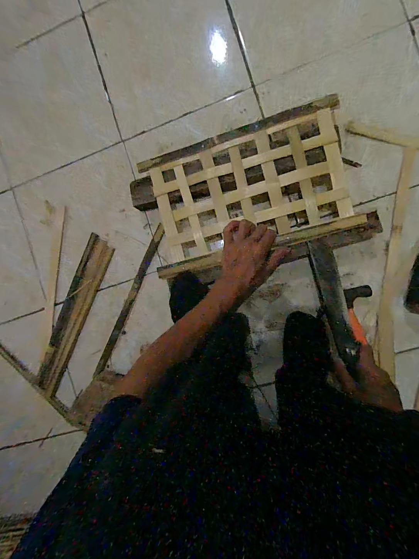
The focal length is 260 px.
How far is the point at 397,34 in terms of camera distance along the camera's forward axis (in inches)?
19.39

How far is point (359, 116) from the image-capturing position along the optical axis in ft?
1.670

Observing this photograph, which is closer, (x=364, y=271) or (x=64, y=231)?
(x=364, y=271)

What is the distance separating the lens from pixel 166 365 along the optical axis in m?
0.408

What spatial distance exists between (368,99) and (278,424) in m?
0.626

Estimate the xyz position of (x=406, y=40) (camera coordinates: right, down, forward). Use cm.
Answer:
(36.9, -44.8, 49.2)

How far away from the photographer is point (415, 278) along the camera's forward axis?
0.506 meters

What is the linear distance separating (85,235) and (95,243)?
0.175ft

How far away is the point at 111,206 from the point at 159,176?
0.516 ft

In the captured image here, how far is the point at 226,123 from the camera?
54.9 cm

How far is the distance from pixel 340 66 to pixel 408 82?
0.419 feet

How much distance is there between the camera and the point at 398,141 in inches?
19.79

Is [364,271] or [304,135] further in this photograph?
[364,271]

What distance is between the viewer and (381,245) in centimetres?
51.3

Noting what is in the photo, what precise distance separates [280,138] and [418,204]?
0.957ft

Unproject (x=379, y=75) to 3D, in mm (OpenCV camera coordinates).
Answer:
(326, -390, 502)

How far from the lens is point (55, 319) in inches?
24.53

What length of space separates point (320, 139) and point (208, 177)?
0.211m

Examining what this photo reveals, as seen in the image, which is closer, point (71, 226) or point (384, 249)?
point (384, 249)

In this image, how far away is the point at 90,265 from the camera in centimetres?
60.3

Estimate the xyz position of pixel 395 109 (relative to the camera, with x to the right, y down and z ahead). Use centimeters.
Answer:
(35.5, -32.4, 50.2)
